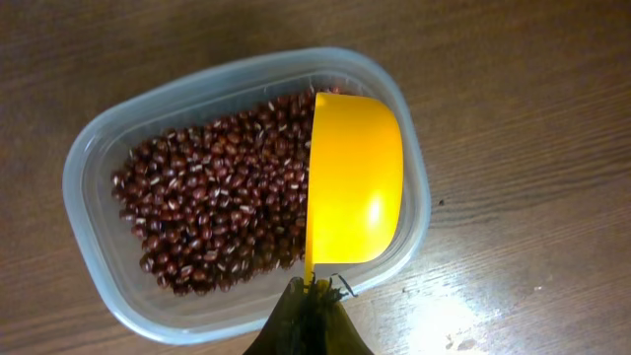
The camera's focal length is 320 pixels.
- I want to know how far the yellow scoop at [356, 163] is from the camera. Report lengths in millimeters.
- 95 millimeters
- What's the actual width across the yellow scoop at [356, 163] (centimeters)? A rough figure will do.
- 3 centimeters
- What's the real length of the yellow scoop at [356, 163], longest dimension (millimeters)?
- 56 millimeters
